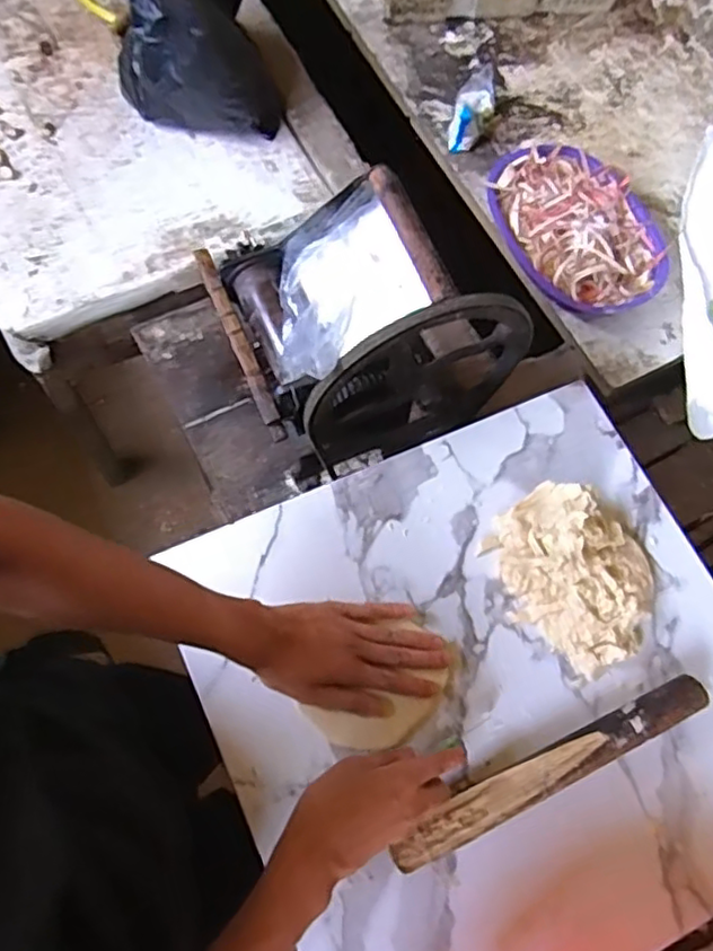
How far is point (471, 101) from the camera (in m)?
1.10
